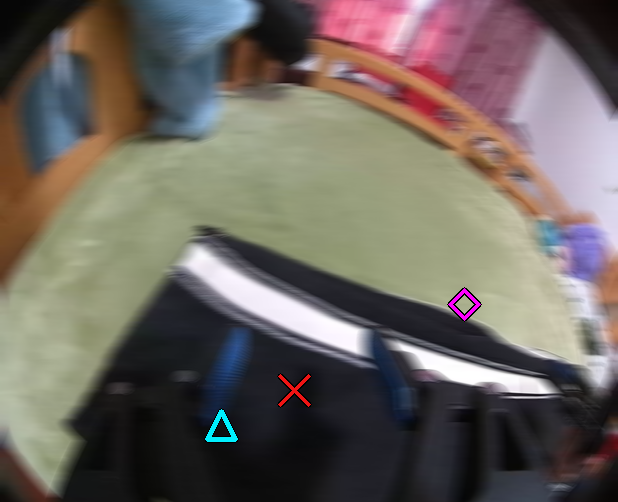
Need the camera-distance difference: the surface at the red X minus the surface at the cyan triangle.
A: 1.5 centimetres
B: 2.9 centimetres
B
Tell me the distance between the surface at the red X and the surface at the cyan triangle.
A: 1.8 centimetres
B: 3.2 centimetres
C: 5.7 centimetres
C
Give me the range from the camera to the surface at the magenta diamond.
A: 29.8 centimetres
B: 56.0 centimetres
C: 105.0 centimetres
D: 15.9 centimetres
A
